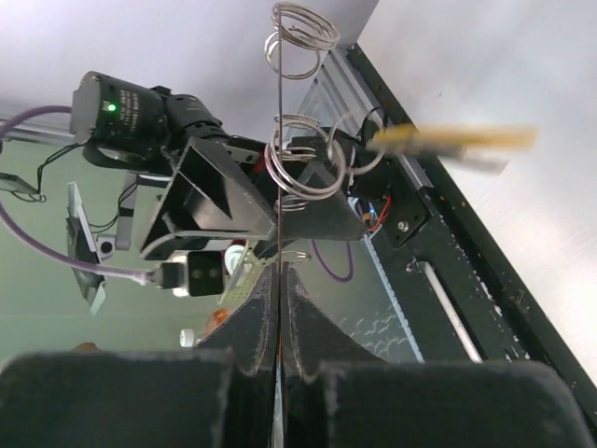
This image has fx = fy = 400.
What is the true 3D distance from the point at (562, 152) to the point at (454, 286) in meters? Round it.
0.17 m
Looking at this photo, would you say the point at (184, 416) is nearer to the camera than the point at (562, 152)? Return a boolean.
true
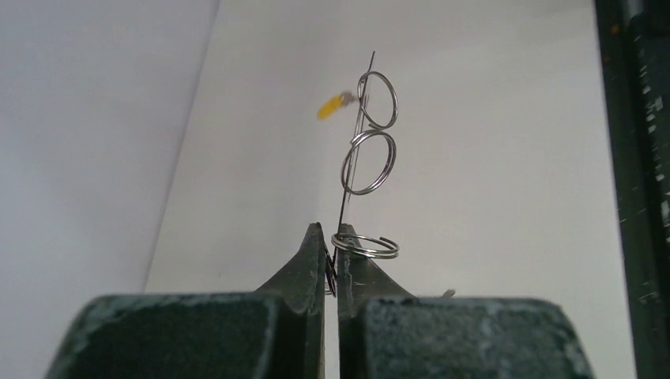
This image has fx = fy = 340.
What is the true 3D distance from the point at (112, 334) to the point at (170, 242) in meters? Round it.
0.67 m
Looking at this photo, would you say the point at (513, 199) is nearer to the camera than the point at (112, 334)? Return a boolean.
false
